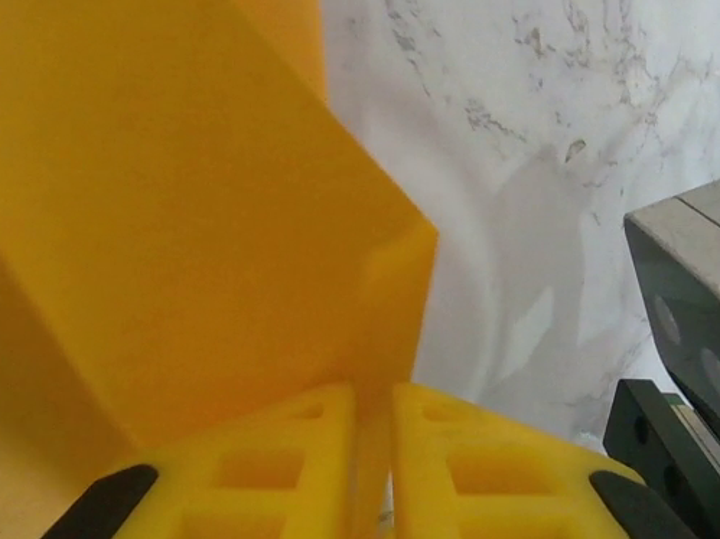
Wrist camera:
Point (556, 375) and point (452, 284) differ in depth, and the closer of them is point (452, 284).
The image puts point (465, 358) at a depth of one hundred fifty-one millimetres.
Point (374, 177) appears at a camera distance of eighty-seven millimetres.
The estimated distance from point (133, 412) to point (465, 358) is ninety-five millimetres.
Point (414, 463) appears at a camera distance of sixty-seven millimetres.
